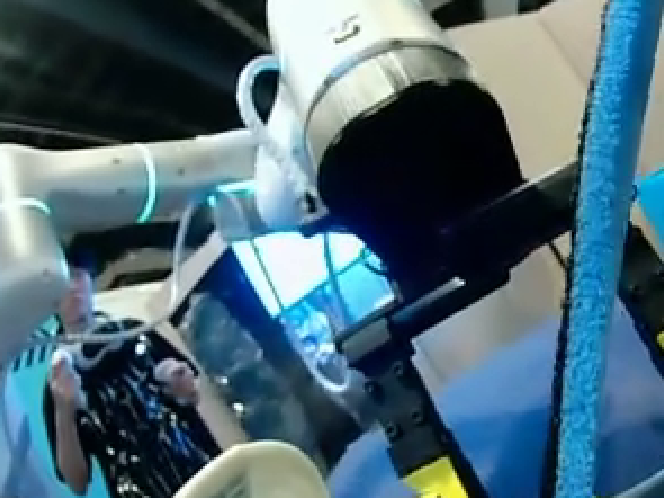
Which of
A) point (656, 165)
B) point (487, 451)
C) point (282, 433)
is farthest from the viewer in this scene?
point (282, 433)

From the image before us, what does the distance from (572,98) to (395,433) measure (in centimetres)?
220.0

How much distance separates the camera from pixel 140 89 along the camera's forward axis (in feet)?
16.310

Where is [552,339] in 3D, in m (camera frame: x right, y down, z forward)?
(0.330, 0.134, 0.649)

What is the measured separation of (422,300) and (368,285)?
1971 mm

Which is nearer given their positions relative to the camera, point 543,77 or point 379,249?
point 379,249

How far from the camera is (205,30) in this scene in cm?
460.5

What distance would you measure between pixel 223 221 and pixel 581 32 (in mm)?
2103

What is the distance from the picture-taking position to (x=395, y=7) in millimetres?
230

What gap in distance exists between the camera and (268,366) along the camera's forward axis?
2476 millimetres

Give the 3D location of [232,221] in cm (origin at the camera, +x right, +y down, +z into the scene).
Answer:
(-15.1, -4.3, 70.4)

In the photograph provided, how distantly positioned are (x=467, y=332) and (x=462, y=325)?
34 millimetres

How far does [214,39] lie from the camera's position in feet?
15.532

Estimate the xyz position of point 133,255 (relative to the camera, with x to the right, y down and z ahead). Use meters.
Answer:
(-2.419, -0.010, 5.368)

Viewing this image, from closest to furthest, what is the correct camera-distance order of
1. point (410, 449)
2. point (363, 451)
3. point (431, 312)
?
point (410, 449)
point (431, 312)
point (363, 451)

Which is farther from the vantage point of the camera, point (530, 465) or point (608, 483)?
point (530, 465)

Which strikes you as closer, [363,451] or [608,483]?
[608,483]

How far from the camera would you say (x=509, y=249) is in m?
0.176

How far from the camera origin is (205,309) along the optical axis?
8.617ft

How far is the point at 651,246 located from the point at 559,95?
2111 mm

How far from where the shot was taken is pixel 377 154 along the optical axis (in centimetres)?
17.3

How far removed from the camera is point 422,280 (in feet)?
0.632

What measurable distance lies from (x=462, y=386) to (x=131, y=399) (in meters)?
0.900
